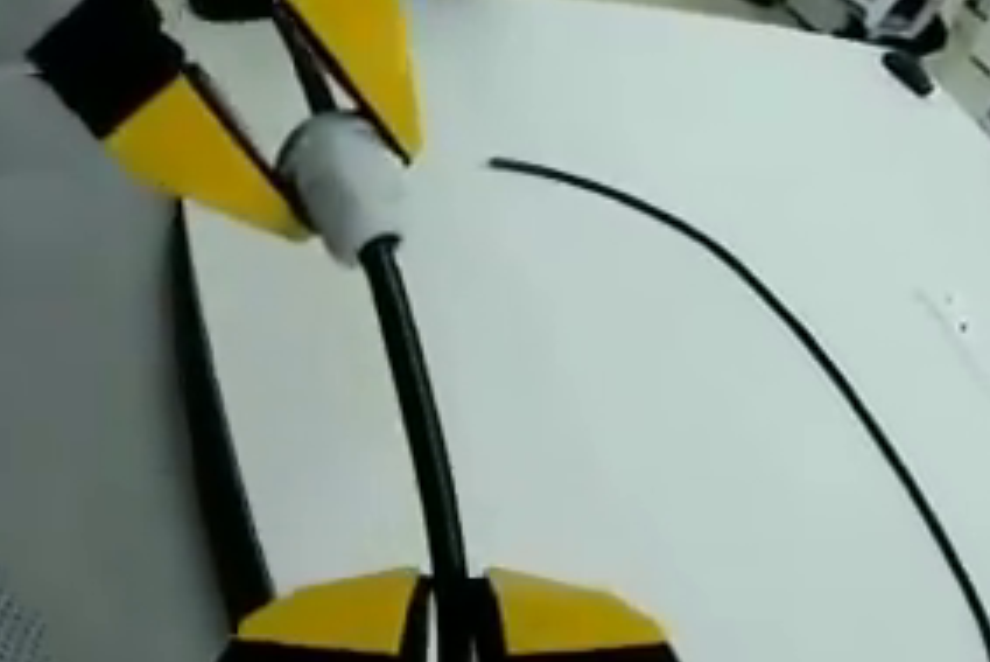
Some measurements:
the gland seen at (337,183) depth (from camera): 13.6 cm
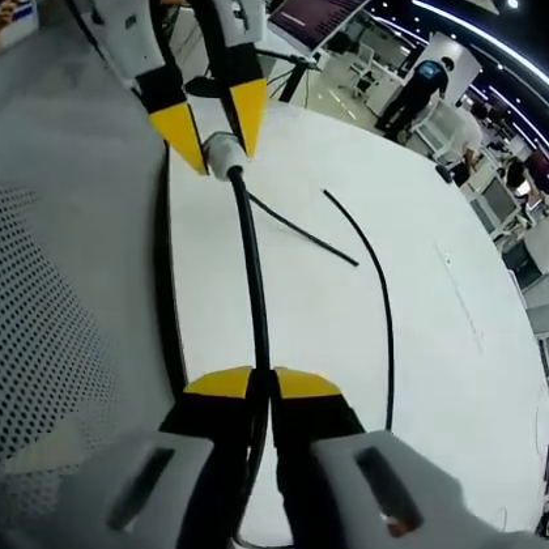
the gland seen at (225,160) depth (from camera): 14.1 cm
